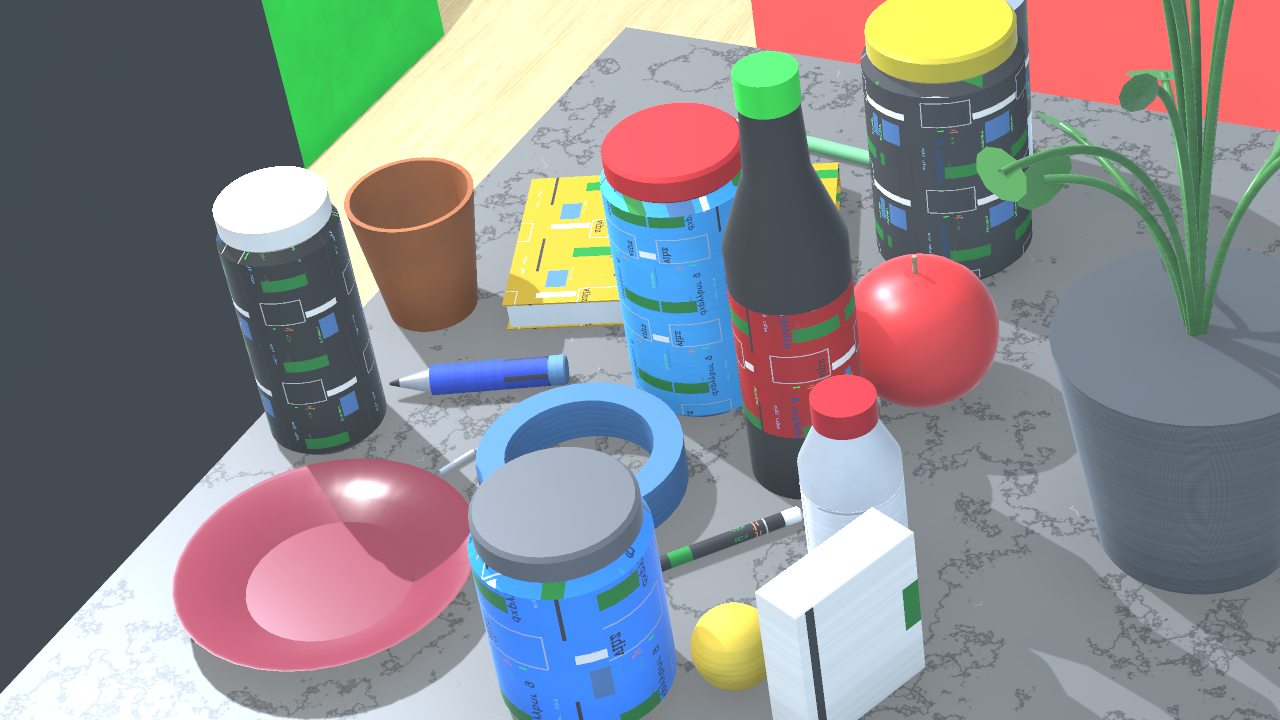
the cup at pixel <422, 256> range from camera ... 4.4 feet
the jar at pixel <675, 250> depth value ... 4.0 feet
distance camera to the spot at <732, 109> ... 5.0 feet
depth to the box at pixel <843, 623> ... 3.5 feet
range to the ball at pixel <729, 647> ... 3.6 feet
